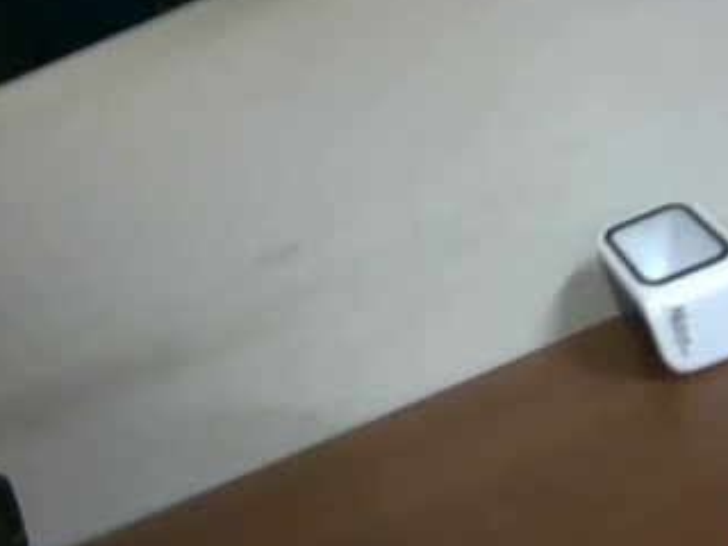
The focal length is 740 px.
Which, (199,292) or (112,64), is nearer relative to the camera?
(112,64)

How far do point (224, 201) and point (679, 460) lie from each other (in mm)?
396

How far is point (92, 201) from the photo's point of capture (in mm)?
617

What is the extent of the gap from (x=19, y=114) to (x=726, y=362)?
573mm

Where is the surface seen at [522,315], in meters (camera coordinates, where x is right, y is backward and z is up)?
(0.141, -0.658, -0.037)

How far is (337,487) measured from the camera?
0.58 meters

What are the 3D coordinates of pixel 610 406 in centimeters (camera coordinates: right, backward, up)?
(17.8, -53.0, -9.6)

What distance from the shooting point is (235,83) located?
23.44 inches

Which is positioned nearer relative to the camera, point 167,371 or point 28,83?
point 28,83

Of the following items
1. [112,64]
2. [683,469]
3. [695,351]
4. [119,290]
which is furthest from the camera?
[119,290]

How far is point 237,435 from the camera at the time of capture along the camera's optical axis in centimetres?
67.6

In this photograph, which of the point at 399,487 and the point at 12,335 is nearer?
the point at 399,487

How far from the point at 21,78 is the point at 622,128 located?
0.50 meters

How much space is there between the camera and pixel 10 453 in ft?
2.20

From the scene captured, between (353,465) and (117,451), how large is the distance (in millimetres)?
224

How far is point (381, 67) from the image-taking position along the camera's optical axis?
59.7cm

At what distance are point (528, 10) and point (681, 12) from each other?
0.423 feet

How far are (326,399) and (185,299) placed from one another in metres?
0.15

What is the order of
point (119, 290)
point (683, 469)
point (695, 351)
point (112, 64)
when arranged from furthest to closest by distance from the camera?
point (119, 290) > point (112, 64) > point (695, 351) > point (683, 469)

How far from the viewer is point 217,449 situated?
678mm

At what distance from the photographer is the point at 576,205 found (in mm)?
634

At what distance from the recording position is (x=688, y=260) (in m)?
0.54

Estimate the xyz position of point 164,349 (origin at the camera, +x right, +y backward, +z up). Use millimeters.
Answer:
(-173, -652, -66)
